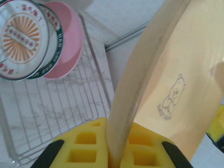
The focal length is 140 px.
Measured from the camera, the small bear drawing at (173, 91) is 13.5 centimetres away.
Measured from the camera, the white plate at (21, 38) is 30.1 centimetres away.
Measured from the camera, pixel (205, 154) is 52.4 centimetres away.
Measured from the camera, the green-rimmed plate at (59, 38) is 30.6 centimetres away.
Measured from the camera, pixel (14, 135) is 32.5 centimetres away.
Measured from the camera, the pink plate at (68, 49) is 34.8 centimetres away.
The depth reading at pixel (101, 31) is 68.3 centimetres.
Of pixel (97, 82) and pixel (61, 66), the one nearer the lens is pixel (61, 66).
